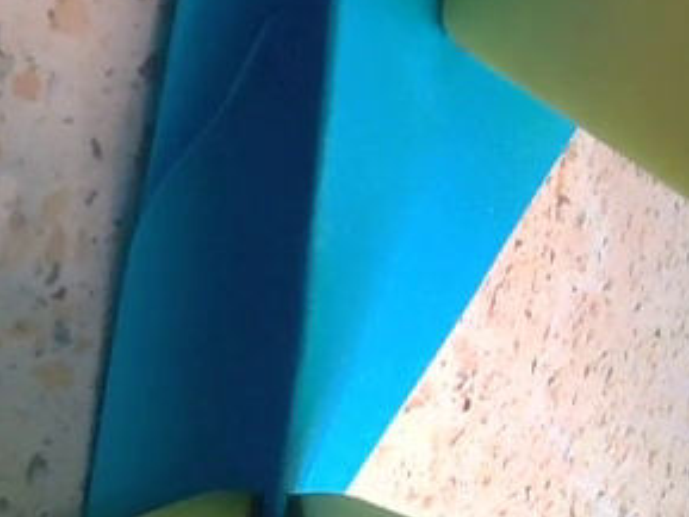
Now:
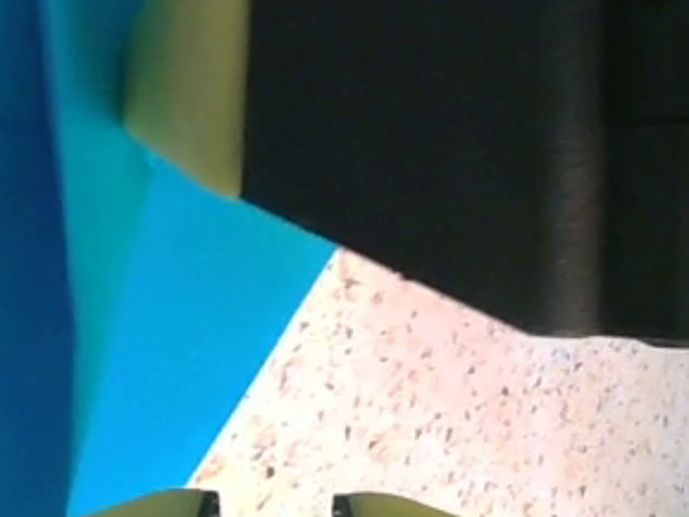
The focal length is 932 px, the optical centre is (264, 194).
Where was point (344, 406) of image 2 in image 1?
[536, 336]
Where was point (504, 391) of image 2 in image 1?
[657, 333]
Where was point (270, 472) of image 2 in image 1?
[467, 405]
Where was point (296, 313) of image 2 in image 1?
[515, 229]
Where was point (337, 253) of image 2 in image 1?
[557, 164]
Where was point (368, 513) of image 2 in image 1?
on the gripper
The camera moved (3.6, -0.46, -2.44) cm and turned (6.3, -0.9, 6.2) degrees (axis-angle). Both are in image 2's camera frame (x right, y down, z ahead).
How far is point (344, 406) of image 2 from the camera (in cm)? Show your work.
Match in image 1: (536, 336)
Lens distortion: small
With the camera's turn undone = (536, 336) rotated by (-6.3, 0.9, -6.2) degrees = (578, 412)
Shift in x = 578 - 344 = 234 px
Pixels from centre = 578 - 264 = 314 px
Depth = (focal length * move right - pixels from centre * move ahead) / shift = (932 * 3.6 - 314 * (-2.44)) / 234 = (3355.2 - (-766.16)) / 234 = 4121.36 / 234 = 17.6 cm
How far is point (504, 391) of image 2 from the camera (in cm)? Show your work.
Match in image 1: (657, 333)
Lens distortion: small
With the camera's turn undone = (657, 333) rotated by (-6.3, 0.9, -6.2) degrees = (701, 395)
Shift in x = 701 - 504 = 197 px
Pixels from centre = 701 - 264 = 437 px
Depth = (focal length * move right - pixels from centre * move ahead) / shift = (932 * 3.6 - 437 * (-2.44)) / 197 = (3355.2 - (-1066.28)) / 197 = 4421.48 / 197 = 22.4 cm
